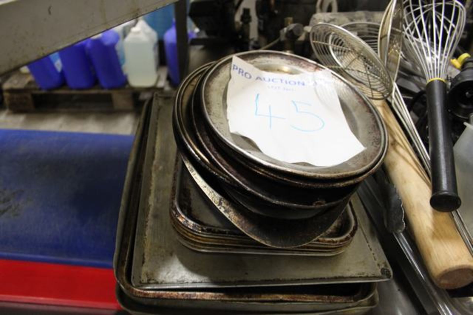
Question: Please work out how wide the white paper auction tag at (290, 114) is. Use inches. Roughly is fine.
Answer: 6 in

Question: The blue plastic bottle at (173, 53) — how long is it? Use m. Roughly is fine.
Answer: 0.24 m

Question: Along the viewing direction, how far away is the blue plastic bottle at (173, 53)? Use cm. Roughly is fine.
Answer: 167 cm

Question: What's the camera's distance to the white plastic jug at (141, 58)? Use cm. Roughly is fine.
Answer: 167 cm

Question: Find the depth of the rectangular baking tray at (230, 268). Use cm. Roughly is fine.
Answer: 61 cm

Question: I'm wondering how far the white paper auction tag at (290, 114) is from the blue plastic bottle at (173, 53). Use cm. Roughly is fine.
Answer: 113 cm

